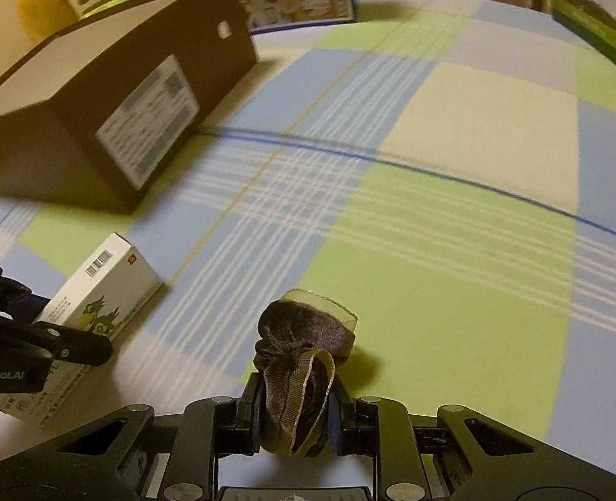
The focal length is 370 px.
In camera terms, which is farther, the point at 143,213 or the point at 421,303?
the point at 143,213

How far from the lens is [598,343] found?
153mm

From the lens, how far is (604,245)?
0.186 metres

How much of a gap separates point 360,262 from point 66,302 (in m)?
0.169

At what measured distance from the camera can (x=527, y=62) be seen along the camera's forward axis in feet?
1.076

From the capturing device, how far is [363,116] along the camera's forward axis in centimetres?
29.7

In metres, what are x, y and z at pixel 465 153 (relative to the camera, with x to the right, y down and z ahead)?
(0.113, -0.072, 0.252)

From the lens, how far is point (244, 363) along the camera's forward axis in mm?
184

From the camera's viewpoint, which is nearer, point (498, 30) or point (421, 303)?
point (421, 303)

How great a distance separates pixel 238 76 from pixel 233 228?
21.7 centimetres

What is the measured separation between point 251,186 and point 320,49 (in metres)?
0.230

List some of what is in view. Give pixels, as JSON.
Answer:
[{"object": "dark velvet hair tie", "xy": [300, 353]}]

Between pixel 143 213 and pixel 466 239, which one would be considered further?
pixel 143 213

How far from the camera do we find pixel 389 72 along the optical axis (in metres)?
0.337

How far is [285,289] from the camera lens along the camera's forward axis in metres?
0.208

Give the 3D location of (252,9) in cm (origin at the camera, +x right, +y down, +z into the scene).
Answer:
(-7.1, -32.6, 43.2)

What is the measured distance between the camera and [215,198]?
0.878 feet

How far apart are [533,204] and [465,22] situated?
33.9cm
